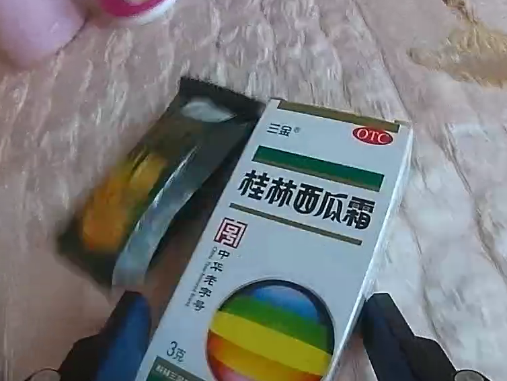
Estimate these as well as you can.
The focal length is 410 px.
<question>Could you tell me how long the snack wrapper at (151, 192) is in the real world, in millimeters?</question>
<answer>roughly 86 mm</answer>
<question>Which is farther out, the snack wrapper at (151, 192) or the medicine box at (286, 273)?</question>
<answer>the snack wrapper</answer>
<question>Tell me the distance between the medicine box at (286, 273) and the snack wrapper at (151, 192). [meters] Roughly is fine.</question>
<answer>roughly 0.06 m</answer>
